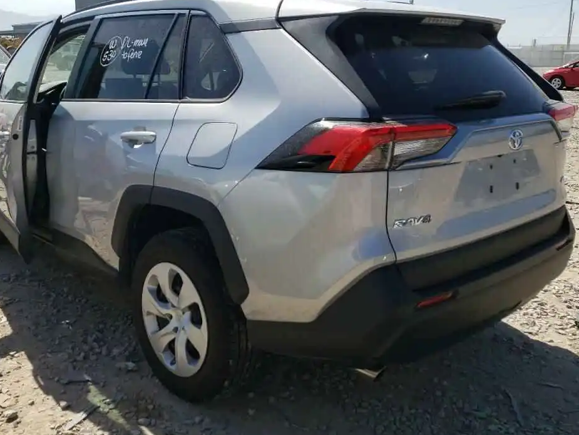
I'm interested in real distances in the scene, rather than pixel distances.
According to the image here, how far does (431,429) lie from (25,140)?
259cm

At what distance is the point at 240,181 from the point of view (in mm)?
2226

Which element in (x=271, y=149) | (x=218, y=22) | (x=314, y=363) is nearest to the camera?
(x=271, y=149)

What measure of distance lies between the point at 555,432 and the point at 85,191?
2.53 m

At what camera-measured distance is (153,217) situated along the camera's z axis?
2820 millimetres

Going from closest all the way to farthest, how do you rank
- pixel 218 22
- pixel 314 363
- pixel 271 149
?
pixel 271 149 → pixel 218 22 → pixel 314 363

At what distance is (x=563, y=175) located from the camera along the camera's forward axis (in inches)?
112

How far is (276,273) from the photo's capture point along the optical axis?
2180 millimetres

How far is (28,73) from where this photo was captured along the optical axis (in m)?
3.80

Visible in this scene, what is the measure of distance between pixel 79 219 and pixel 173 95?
978 millimetres

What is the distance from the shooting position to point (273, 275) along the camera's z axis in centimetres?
219

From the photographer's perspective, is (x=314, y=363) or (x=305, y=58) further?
(x=314, y=363)

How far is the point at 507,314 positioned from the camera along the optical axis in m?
2.56

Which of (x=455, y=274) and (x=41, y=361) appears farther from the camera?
(x=41, y=361)

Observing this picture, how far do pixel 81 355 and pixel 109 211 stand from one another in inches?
33.9

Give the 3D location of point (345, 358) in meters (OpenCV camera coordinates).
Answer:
(0.20, 0.52, 2.18)

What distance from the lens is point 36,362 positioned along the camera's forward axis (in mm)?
3147

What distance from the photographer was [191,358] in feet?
8.73

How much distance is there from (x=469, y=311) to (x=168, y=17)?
6.41 feet

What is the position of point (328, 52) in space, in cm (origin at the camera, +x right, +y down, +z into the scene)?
(14, -61, 216)

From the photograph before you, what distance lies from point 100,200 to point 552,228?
2204mm

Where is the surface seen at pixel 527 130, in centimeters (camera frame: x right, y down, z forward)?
(100, -37, 246)
